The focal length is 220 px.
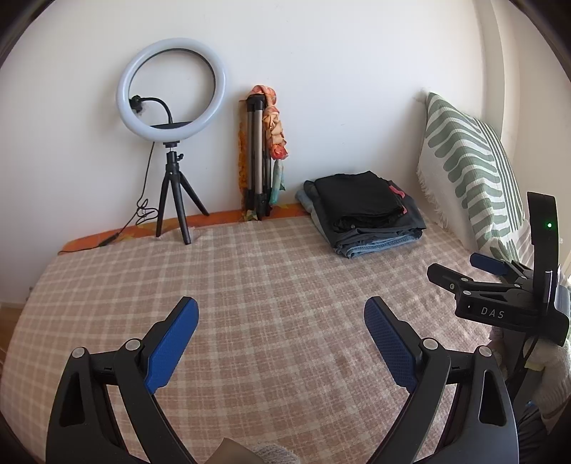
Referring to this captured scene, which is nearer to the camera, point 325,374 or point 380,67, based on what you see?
point 325,374

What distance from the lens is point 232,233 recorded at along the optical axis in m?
0.482

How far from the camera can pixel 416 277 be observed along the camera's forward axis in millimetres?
369

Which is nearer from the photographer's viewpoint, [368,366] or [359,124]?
[368,366]

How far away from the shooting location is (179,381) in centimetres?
20.5

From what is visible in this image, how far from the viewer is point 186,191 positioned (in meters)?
0.486

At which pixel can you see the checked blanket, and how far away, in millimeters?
[271, 281], 364 millimeters

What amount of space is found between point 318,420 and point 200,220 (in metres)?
0.509

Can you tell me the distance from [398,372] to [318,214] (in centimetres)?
43.4

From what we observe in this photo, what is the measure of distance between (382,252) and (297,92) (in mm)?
432

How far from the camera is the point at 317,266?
1.303 feet

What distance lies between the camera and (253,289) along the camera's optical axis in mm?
347

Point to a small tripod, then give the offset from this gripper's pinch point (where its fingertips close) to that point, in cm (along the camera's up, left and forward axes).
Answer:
(171, 142), offset (23.5, 23.4, 26.4)

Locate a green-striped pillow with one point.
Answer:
(470, 178)

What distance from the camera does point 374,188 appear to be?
48.5 cm

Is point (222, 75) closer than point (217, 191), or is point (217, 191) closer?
point (222, 75)

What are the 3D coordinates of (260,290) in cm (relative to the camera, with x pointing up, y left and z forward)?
(-8.6, 3.4, 34.6)

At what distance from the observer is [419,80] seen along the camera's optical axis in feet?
1.590

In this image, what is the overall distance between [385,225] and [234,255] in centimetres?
31.1

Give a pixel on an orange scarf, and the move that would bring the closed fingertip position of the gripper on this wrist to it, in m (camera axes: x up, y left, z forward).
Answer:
(279, 152), offset (0.223, 0.005, 0.336)

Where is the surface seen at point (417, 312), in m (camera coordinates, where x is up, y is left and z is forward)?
(-0.125, -0.223, 0.296)
